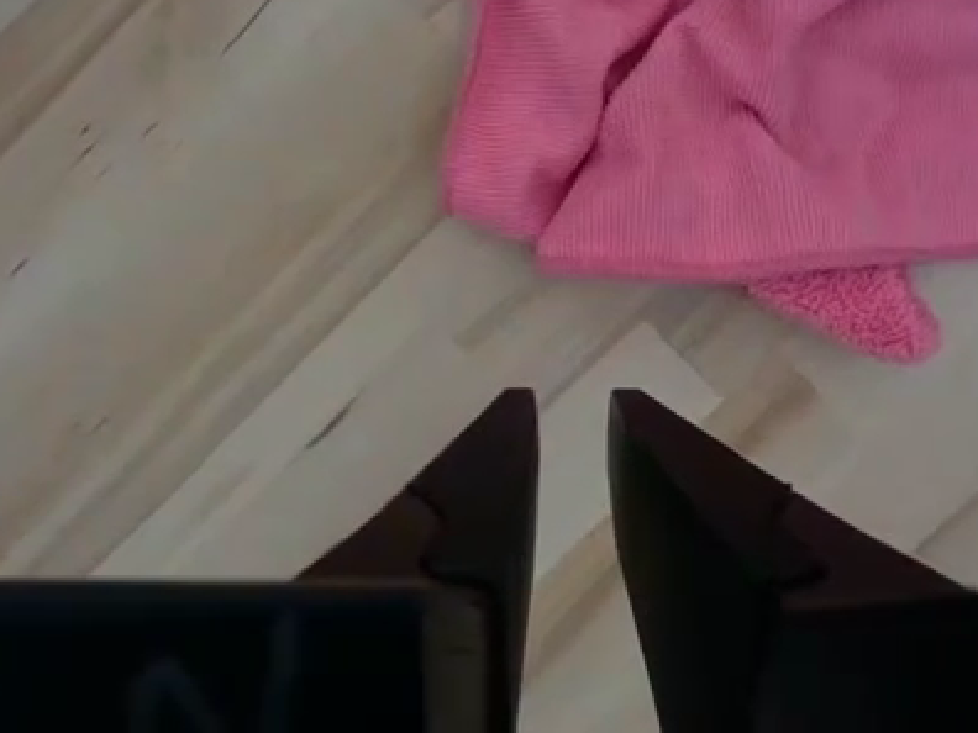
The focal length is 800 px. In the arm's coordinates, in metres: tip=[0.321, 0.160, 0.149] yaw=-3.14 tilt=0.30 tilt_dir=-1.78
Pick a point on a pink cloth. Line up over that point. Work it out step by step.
Pink cloth: at (761, 117)
Where the gripper would land: (508, 326)
Offset right in the picture ≈ 0.076 m
Offset up in the picture ≈ 0.066 m
Picture right, in the arm's axes = (cos(yaw), sin(yaw)) = (cos(-3.14), sin(-3.14)) = (-1.000, -0.002)
Picture up, in the arm's axes = (-sin(yaw), cos(yaw)) = (0.002, -1.000)
Move = offset right · picture right + offset up · picture up = 0.076 · (-1.000, -0.002) + 0.066 · (0.002, -1.000) = (-0.076, -0.066) m
New position = tip + move = (0.321, 0.160) + (-0.076, -0.066) = (0.245, 0.094) m
Length of the move = √((-0.076)² + (-0.066)²) = 0.101 m
Already lined up (within 0.02 m)? 0.101 ≥ 0.02, so no
